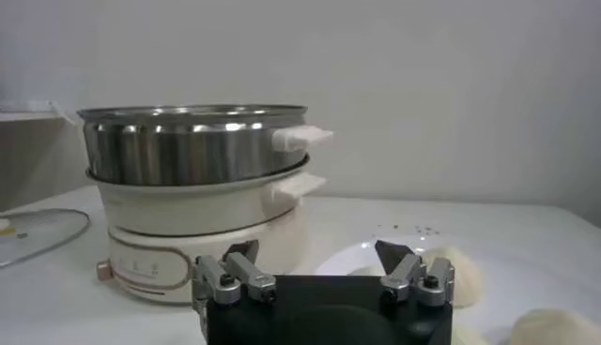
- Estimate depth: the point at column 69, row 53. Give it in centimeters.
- 81.2 cm
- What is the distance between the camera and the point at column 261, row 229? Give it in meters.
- 0.352 m
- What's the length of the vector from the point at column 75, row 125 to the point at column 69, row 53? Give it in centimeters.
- 18.8 cm
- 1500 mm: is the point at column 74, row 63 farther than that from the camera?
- nope
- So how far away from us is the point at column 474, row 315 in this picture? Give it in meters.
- 0.330 m
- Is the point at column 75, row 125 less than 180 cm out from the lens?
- yep
